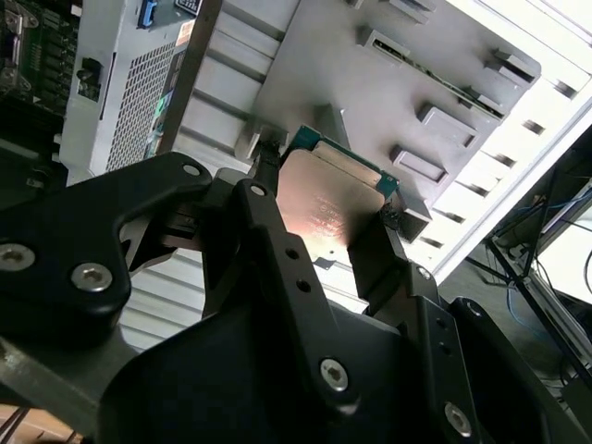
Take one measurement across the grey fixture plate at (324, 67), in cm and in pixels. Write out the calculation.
Real span ≈ 21.6 cm
Edges: (290, 26), (491, 132)
Span in pixels = √((491 − 290)² + (132 − 26)²) = 227 px
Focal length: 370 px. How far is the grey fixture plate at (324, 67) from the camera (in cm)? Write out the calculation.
Distance = focal length × real span / span in pixels = 370 × 21.6 / 227 = 35.2 cm
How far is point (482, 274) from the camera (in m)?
1.567
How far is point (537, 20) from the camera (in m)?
0.307
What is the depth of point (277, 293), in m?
0.074
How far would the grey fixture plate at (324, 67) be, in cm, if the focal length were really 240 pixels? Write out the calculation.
Distance = focal length × real span / span in pixels = 240 × 21.6 / 227 = 22.8 cm
